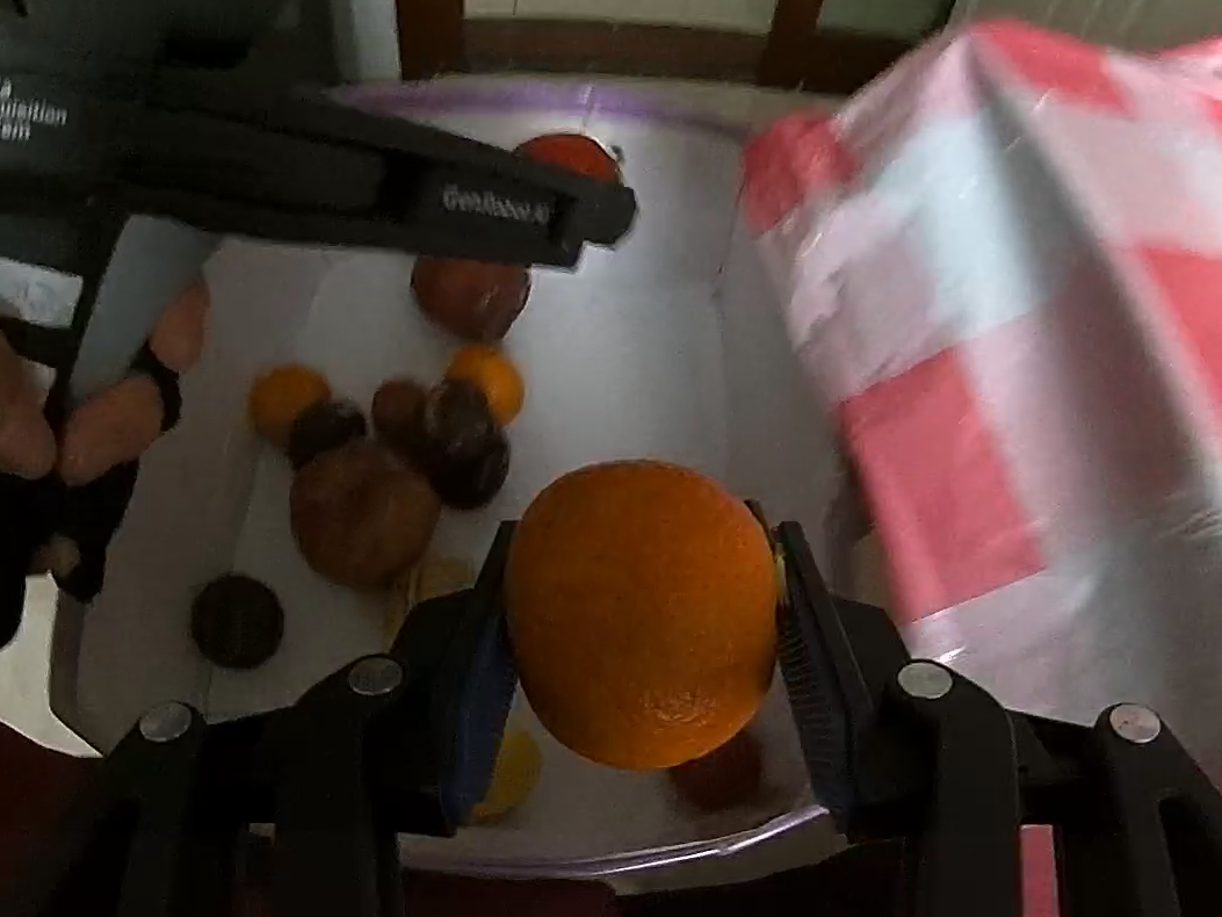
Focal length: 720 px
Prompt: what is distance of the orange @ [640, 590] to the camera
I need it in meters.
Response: 0.085

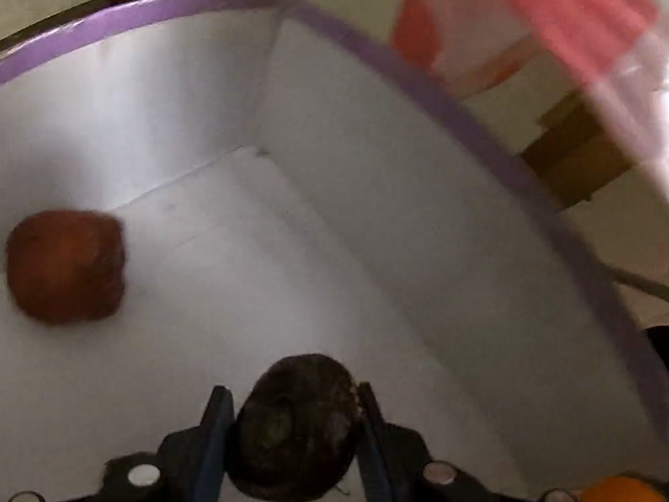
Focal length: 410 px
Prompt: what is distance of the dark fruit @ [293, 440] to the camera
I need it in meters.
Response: 0.097

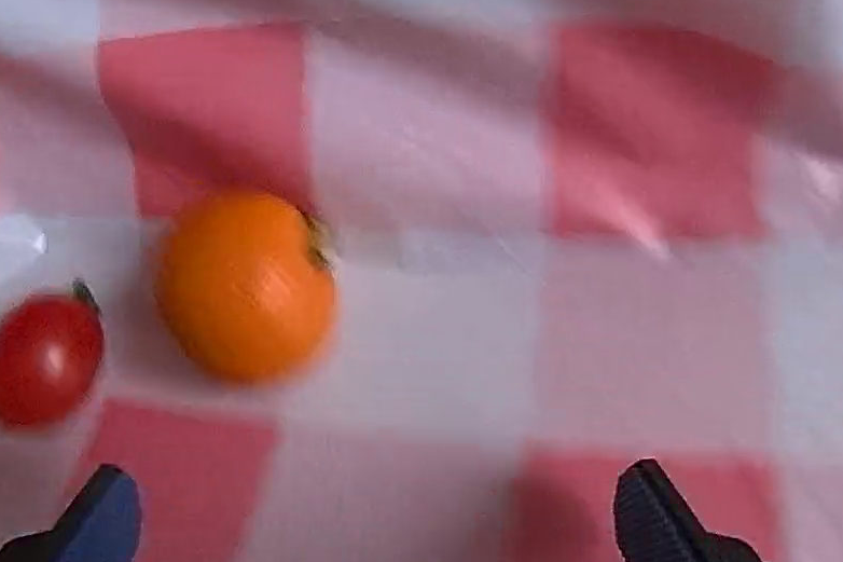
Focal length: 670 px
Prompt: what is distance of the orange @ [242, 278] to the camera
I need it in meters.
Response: 0.138

